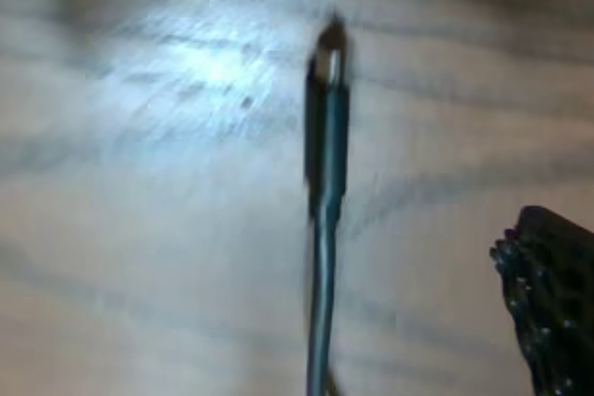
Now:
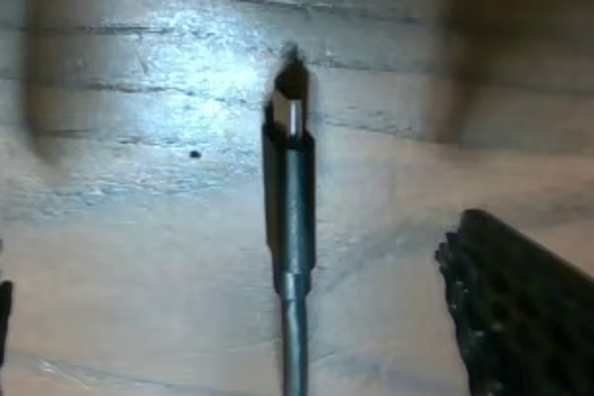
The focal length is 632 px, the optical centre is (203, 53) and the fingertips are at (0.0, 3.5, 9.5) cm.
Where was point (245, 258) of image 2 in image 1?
[284, 200]
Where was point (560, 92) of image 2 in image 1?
[556, 60]
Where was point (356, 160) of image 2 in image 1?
[383, 114]
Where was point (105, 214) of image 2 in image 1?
[163, 155]
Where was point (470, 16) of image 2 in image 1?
out of view
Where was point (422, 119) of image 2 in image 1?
[440, 80]
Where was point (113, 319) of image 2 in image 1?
[161, 257]
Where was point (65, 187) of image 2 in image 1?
[130, 129]
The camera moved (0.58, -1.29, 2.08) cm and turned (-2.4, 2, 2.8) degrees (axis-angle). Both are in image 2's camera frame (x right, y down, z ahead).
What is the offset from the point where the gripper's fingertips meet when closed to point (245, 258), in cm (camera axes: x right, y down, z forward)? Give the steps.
In image 1: (284, 200)
Lens distortion: small
Corrected for the turn = (284, 200) rotated by (2.4, -2, -2.8) degrees = (267, 168)
Parallax in y = 168 - 258 = -90 px
Pixels from centre = 168 - 53 = 115 px
Depth = (focal length * move down - pixels from centre * move ahead) / parallax = (632 * (-1.29) - 115 * 2.08) / (-90) = (-815.28 - 239.2) / (-90) = -1054.48 / (-90) = 11.7 cm
Right of the camera = (x - centre x) * depth / focal length = (245 - 203) * 11.7 / 632 = 0.8 cm
Down from the camera = (y - centre y) * depth / focal length = (258 - 53) * 11.7 / 632 = 3.8 cm
Offset = (right, down, depth) - fingertips = (0.8, 3.8, 11.7) - (0.0, 3.5, 9.5) = (0.8, 0.3, 2.2) cm
Is that point where the fingertips would close? no
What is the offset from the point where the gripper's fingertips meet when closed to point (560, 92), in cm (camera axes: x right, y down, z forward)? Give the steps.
In image 1: (556, 60)
Lens distortion: small
Corrected for the turn = (556, 60) rotated by (2.4, -2, -2.8) degrees = (527, 17)
Parallax in y = 17 - 92 = -75 px
Pixels from centre = 17 - 53 = -36 px
Depth = (focal length * move down - pixels from centre * move ahead) / parallax = (632 * (-1.29) - (-36) * 2.08) / (-75) = (-815.28 - (-74.88)) / (-75) = -740.4 / (-75) = 9.9 cm
Right of the camera = (x - centre x) * depth / focal length = (560 - 203) * 9.9 / 632 = 5.6 cm
Down from the camera = (y - centre y) * depth / focal length = (92 - 53) * 9.9 / 632 = 0.6 cm
Offset = (right, down, depth) - fingertips = (5.6, 0.6, 9.9) - (0.0, 3.5, 9.5) = (5.6, -2.9, 0.4) cm
Is that point where the fingertips would close? no
